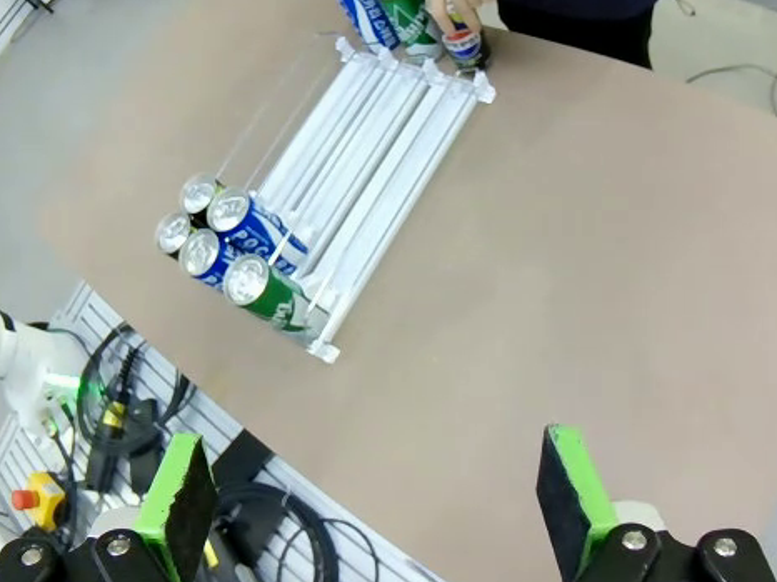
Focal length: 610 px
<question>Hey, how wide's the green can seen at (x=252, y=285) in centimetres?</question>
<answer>4.9 cm</answer>
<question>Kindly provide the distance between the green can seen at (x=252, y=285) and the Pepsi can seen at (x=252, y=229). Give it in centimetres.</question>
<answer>Around 8.3 cm.</answer>
